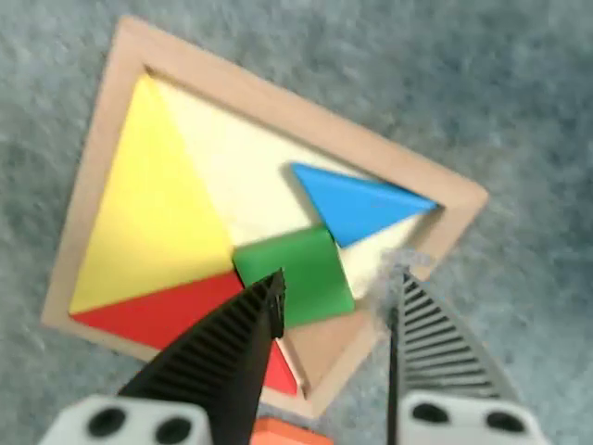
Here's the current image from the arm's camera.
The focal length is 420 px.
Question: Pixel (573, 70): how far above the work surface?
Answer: 0.0 inches

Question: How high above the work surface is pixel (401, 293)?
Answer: 1.7 inches

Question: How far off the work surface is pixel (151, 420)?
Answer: 3.4 inches

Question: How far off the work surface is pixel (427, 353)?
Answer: 2.6 inches

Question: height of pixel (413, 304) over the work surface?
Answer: 1.9 inches

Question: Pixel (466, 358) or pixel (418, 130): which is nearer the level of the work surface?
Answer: pixel (418, 130)

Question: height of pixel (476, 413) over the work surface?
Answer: 3.3 inches

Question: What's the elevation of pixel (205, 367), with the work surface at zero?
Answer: 2.6 inches

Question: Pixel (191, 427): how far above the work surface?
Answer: 3.3 inches

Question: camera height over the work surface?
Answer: 5.2 inches

